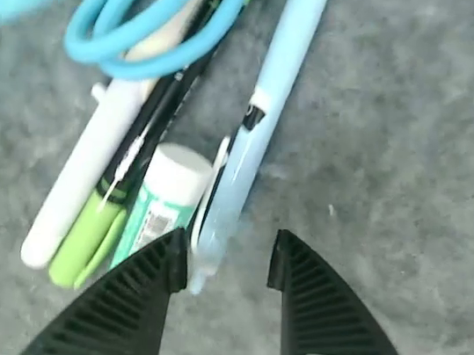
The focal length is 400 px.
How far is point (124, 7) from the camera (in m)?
0.118
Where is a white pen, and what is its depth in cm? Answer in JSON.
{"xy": [99, 157], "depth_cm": 13.1}
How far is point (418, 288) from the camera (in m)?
0.151
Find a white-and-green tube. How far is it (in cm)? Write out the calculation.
Pixel: (162, 198)
Opposite edges: (134, 202), (187, 223)
Span in the image = sqrt((187 - 134)^2 + (223 - 202)^2) = 57 px
Physical span: about 1.9 cm
Depth = focal length * physical span / span in the image = 400 * 1.9 / 57 = 13.3 cm
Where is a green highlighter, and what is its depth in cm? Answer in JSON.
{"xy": [91, 242], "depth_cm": 13.8}
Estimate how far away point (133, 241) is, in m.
0.133
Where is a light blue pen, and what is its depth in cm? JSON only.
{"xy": [283, 84], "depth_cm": 12.2}
